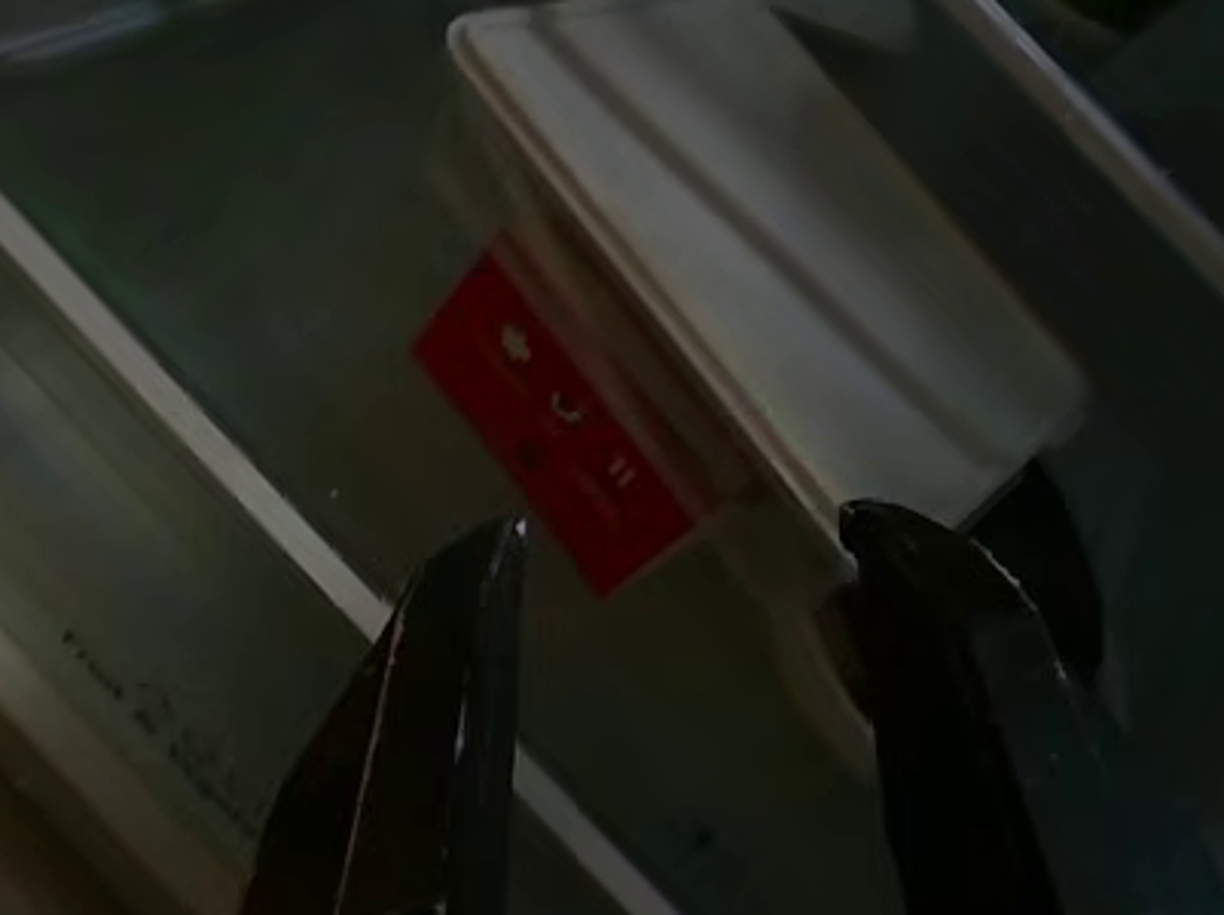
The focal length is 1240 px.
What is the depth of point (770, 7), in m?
0.454
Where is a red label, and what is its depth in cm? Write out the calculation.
Pixel: (492, 355)
Opposite edges: (449, 298), (649, 560)
Size in pixels = sqrt((649 - 449)^2 + (560 - 298)^2) = 330 px
Actual size: about 10.0 cm
Distance from the camera = focal length * actual size / size in pixels = 1240 * 10.0 / 330 = 37.6 cm
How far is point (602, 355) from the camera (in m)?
0.344
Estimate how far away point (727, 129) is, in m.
0.369
